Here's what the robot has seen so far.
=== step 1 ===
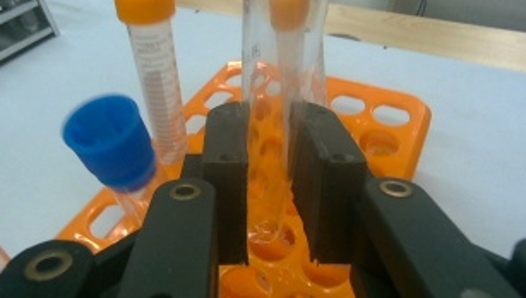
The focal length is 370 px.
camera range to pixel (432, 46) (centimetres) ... 35.2
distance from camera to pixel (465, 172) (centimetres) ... 22.5
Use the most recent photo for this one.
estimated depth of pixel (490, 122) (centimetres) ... 24.9
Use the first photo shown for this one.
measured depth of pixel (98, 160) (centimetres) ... 7.3
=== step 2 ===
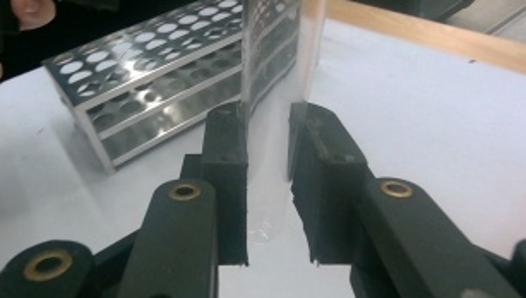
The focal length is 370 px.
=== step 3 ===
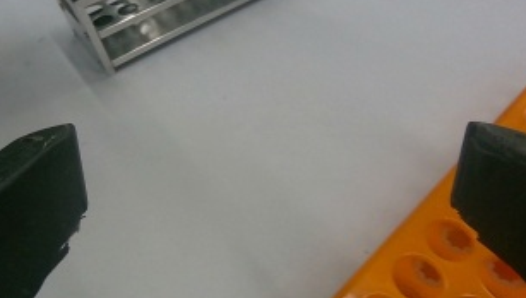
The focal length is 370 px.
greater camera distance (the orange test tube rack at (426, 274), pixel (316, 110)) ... pixel (316, 110)
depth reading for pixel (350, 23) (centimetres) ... 34.5
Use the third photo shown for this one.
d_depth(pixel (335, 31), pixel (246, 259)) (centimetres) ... 13.1
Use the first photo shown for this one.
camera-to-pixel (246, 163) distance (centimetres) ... 7.6
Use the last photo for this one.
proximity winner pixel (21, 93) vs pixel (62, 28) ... pixel (21, 93)
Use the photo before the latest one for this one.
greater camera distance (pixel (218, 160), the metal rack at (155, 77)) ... metal rack at (155, 77)
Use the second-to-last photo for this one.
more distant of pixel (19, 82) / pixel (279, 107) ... pixel (19, 82)
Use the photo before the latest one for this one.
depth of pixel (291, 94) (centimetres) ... 7.7
